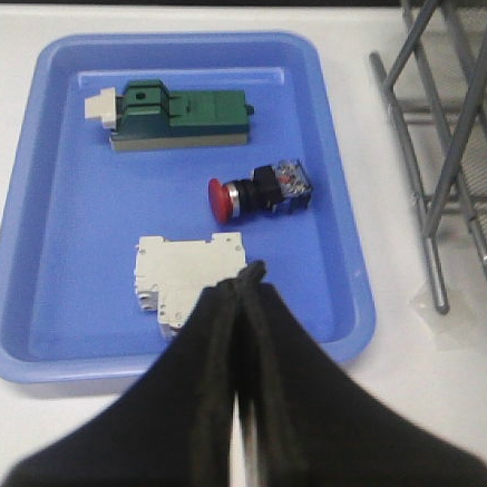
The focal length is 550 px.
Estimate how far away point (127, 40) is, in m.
0.519
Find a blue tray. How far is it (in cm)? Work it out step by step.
Position in the image: (64, 319)
Edge pixels: (5, 212), (346, 190)
Size in pixels = √((346 - 5)² + (212 - 190)²) = 342 px
True size ≈ 25.9 cm
Depth = focal length · true size / size in pixels = 550 · 25.9 / 342 = 41.7 cm
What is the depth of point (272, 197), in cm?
42.4
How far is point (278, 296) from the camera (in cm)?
11.0
